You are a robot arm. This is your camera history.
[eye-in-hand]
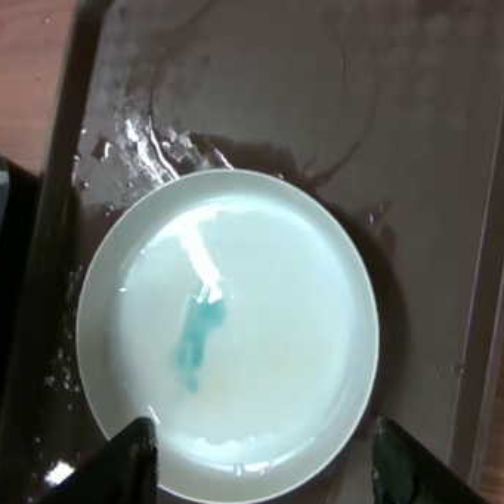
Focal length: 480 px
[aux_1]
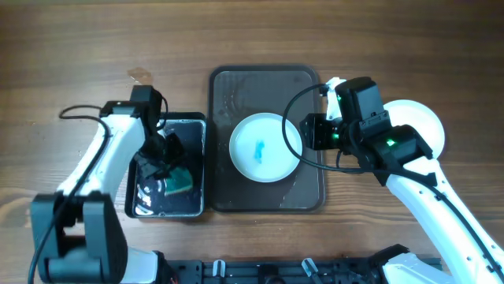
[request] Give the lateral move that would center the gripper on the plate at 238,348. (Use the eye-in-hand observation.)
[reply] 1.6 centimeters left.
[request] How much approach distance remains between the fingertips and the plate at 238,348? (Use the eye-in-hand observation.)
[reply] 16.3 centimeters.
